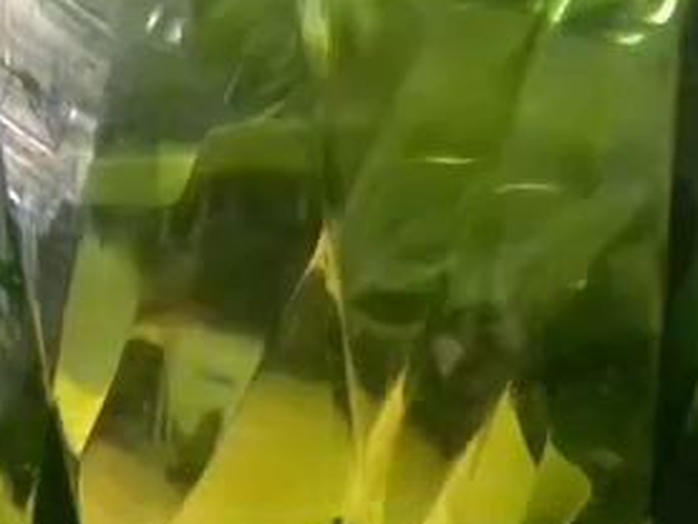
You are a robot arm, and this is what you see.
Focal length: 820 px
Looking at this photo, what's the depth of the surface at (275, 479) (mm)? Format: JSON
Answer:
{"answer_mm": 76}
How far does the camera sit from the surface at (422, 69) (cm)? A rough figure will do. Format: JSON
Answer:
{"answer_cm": 7}
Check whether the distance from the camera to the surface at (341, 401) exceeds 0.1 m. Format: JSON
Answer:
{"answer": false}
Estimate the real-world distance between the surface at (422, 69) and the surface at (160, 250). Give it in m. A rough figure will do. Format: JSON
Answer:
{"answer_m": 0.03}
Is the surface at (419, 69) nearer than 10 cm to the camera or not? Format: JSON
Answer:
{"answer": true}
